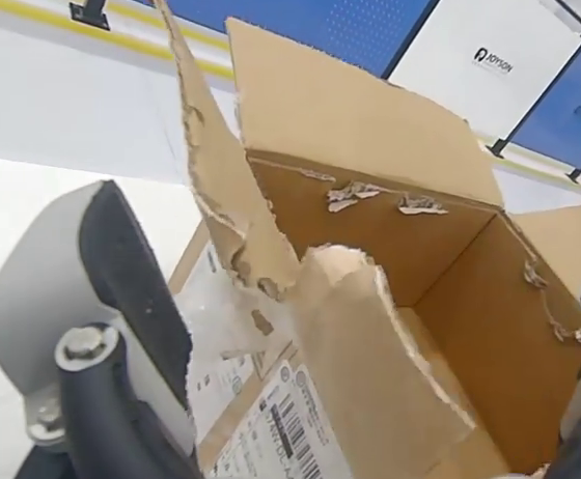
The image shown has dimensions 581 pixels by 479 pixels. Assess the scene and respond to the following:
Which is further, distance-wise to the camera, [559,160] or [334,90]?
[559,160]

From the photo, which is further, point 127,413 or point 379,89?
point 379,89

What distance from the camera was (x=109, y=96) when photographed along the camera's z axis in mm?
1723

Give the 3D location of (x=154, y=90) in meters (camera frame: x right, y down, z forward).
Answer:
(-0.504, -0.553, 1.882)

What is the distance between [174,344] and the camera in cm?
11.3

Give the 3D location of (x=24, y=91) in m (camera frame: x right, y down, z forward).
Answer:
(-0.784, -0.438, 1.538)

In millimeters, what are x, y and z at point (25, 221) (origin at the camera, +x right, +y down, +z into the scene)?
(-204, -15, 412)

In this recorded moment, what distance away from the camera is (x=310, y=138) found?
14.02 inches

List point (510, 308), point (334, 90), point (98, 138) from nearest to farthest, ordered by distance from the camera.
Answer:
1. point (334, 90)
2. point (510, 308)
3. point (98, 138)

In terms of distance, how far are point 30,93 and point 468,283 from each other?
1.490 m

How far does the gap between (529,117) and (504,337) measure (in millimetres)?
3317

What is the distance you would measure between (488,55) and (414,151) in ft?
8.986

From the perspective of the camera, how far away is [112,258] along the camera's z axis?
0.343 ft

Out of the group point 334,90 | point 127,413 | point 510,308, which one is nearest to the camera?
point 127,413

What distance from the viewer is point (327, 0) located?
87.10 inches

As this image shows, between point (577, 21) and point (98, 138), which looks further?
point (577, 21)

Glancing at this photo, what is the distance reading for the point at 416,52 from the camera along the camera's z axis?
2581mm

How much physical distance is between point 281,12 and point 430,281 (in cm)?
199.3

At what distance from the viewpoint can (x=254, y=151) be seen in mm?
323

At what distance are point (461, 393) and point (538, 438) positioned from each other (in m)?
0.084

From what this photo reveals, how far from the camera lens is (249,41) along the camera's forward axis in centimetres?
37.2

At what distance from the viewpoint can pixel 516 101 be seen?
3.122 metres

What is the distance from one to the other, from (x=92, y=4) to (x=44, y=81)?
0.538 metres
